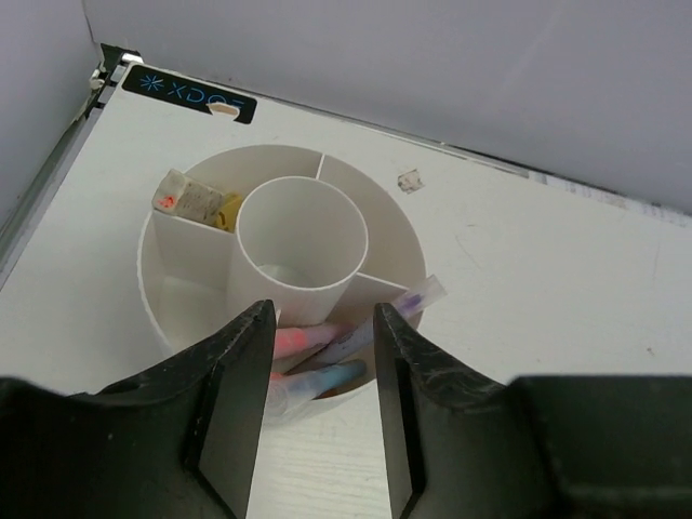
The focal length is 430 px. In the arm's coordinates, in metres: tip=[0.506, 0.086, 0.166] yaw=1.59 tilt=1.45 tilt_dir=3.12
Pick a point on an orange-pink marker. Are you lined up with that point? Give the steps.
Orange-pink marker: at (292, 341)
Spot straight below the gripper: (266, 408)
Gap right in the image ~ -0.001 m
Gap up in the image ~ 0.010 m
Image right, in the arm's axes = (cos(yaw), sin(yaw)) = (cos(1.59), sin(1.59)) = (-0.019, 1.000)
Image up, in the arm's axes = (-sin(yaw), cos(yaw)) = (-1.000, -0.019)
Move = gap right * image right + gap up * image up = -0.001 * (-0.019, 1.000) + 0.010 * (-1.000, -0.019) = (-0.010, -0.001) m
Goal = tip + move = (0.506, 0.086) + (-0.010, -0.001) = (0.496, 0.085) m
Length of the move = sqrt((-0.010)**2 + (-0.001)**2) = 0.010 m
Lined up (within 0.02 m)? 0.010 < 0.02, so yes
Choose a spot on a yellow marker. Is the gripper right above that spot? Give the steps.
Yellow marker: at (227, 216)
Spot straight below the gripper: (266, 408)
Gap right in the image ~ -0.040 m
Gap up in the image ~ 0.083 m
Image right, in the arm's axes = (cos(yaw), sin(yaw)) = (cos(1.59), sin(1.59)) = (-0.019, 1.000)
Image up, in the arm's axes = (-sin(yaw), cos(yaw)) = (-1.000, -0.019)
Move = gap right * image right + gap up * image up = -0.040 * (-0.019, 1.000) + 0.083 * (-1.000, -0.019) = (-0.082, -0.042) m
Goal = tip + move = (0.506, 0.086) + (-0.082, -0.042) = (0.424, 0.044) m
Length of the move = sqrt((-0.082)**2 + (-0.042)**2) = 0.092 m
Lined up (within 0.02 m)? 0.092 >= 0.02, so no
